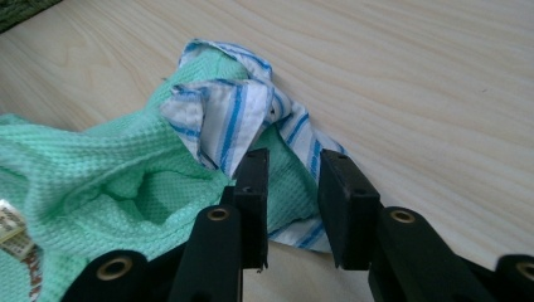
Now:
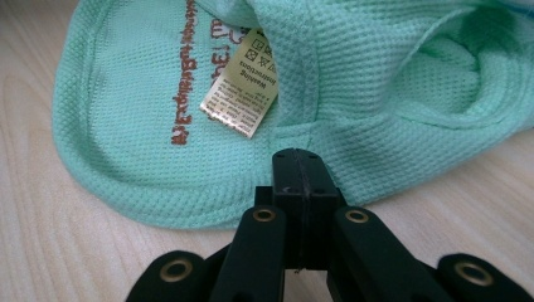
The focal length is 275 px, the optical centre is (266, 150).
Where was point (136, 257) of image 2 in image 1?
out of view
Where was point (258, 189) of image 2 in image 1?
on the gripper
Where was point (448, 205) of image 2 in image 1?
out of view
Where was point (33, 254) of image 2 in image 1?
out of view
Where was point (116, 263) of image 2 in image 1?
out of view
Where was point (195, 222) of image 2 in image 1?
out of view
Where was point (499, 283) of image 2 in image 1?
on the gripper
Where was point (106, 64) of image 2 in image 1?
out of view
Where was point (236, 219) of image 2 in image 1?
out of view
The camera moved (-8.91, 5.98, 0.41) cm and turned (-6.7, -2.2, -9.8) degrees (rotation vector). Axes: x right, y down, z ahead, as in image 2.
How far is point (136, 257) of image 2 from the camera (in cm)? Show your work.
Same point in image 1: out of view, so can't triangulate
Depth: about 10.8 cm
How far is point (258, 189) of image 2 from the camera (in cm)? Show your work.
Same point in image 1: it moves with the camera, so can't triangulate
Depth: about 8.5 cm
